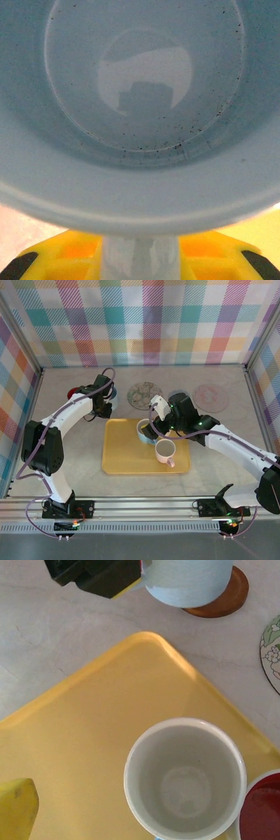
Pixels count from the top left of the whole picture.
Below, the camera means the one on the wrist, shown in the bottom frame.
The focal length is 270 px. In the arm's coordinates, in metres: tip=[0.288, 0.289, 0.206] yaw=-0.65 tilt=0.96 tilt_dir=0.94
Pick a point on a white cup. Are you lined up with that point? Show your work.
White cup: at (184, 781)
Going straight down, the gripper lands at: (174, 820)
Error right in the picture ≈ 0.011 m
Error up in the picture ≈ 0.036 m
Picture right, in the arm's axes = (cos(yaw), sin(yaw)) = (cos(-0.65), sin(-0.65)) = (0.796, -0.605)
Picture up, in the arm's axes = (-sin(yaw), cos(yaw)) = (0.605, 0.796)
Move = error right × picture right + error up × picture up = 0.011 × (0.796, -0.605) + 0.036 × (0.605, 0.796) = (0.031, 0.022) m
Target = tip + move = (0.288, 0.289) + (0.031, 0.022) = (0.319, 0.311) m
Length of the move = √(0.031² + 0.022²) = 0.038 m
Lined up (within 0.02 m)? 0.038 ≥ 0.02, so no
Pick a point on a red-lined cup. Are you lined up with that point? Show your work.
Red-lined cup: at (269, 819)
Going straight down, the gripper lands at: (174, 820)
Error right in the picture ≈ 0.089 m
Error up in the picture ≈ 0.001 m
Picture right, in the arm's axes = (cos(yaw), sin(yaw)) = (cos(-0.65), sin(-0.65)) = (0.796, -0.605)
Picture up, in the arm's axes = (-sin(yaw), cos(yaw)) = (0.605, 0.796)
Move = error right × picture right + error up × picture up = 0.089 × (0.796, -0.605) + 0.001 × (0.605, 0.796) = (0.071, -0.053) m
Target = tip + move = (0.288, 0.289) + (0.071, -0.053) = (0.359, 0.236) m
Length of the move = √(0.071² + (-0.053)²) = 0.089 m
Lined up (within 0.02 m)? 0.089 ≥ 0.02, so no
